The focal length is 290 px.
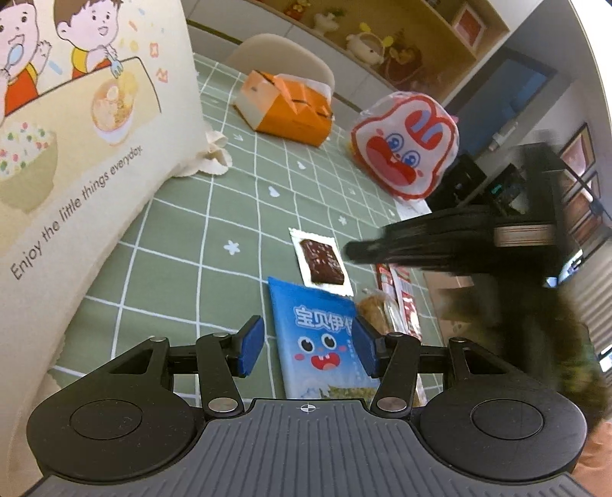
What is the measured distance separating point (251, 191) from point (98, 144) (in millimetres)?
183

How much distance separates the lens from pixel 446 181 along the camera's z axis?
2177mm

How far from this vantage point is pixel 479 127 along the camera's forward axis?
2254mm

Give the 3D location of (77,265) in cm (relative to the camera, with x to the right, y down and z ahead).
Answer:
(-11.5, 0.6, 11.0)

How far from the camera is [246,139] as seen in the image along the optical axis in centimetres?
35.6

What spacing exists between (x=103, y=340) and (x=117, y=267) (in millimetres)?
51

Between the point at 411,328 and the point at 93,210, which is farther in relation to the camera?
the point at 411,328

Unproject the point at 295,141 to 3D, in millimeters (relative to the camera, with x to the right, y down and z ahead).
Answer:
(-18, -184, 447)

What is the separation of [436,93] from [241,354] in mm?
1615

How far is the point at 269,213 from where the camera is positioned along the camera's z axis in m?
0.284

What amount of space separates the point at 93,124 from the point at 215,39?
1.178 meters

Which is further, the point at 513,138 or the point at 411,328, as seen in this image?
the point at 513,138

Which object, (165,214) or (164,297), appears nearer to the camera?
(164,297)

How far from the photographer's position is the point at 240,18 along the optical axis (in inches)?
33.84

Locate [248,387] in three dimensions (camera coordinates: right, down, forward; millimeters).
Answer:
(-36, 82, 160)

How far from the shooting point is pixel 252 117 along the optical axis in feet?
1.256

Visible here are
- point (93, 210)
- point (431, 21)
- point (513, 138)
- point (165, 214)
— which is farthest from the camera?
point (513, 138)

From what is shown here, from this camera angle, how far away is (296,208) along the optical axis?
0.320 m

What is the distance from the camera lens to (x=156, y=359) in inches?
3.00

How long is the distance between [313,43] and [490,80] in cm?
247.6

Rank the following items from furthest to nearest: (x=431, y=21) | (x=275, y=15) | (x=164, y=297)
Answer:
(x=431, y=21) → (x=275, y=15) → (x=164, y=297)

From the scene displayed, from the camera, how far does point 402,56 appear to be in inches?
48.47

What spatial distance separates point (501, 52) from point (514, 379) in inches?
139.57
